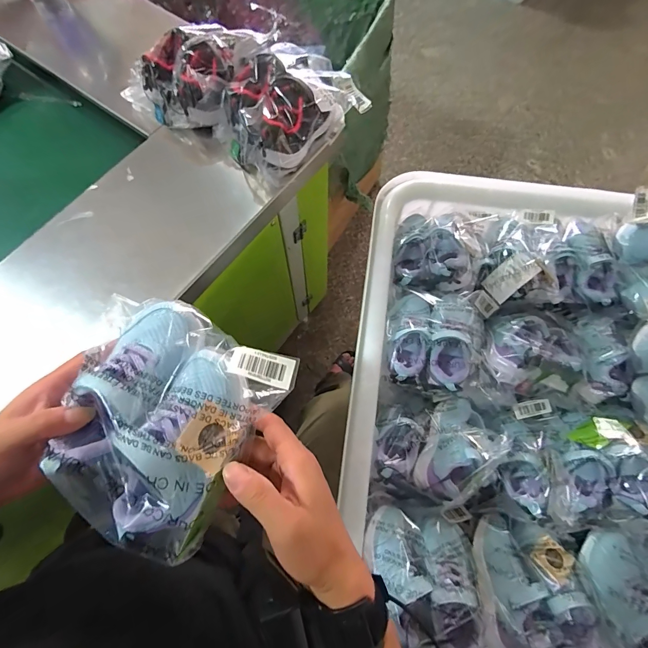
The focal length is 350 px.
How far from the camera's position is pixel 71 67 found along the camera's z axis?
79.8 cm

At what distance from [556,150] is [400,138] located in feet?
2.110

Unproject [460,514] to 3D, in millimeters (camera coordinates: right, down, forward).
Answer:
(198, 277, 504)

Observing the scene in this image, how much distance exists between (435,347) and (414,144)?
124.8cm

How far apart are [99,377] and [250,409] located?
0.122m

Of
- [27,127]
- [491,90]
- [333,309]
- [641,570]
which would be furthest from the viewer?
[491,90]

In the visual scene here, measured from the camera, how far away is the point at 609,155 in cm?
142.8

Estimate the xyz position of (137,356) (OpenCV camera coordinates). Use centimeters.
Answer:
(-15.7, 2.8, 29.2)

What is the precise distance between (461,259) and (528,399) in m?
0.244

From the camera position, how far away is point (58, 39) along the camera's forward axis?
0.762 m

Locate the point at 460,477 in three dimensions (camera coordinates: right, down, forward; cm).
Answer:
(18.6, 20.9, 47.1)

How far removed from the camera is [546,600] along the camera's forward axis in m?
0.437

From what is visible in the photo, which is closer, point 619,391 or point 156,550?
point 156,550

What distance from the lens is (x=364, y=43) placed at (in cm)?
77.7

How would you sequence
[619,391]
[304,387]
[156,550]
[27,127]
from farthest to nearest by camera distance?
1. [304,387]
2. [27,127]
3. [619,391]
4. [156,550]

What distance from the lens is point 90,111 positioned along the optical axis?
0.628m

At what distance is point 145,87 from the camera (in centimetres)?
56.3

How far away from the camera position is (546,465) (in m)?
0.481

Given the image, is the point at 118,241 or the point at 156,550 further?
the point at 118,241

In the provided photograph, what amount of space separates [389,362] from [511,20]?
7.141 ft

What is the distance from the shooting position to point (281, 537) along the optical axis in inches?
9.29

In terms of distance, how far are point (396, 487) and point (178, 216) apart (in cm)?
52.6

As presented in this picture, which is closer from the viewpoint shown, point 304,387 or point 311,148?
point 311,148
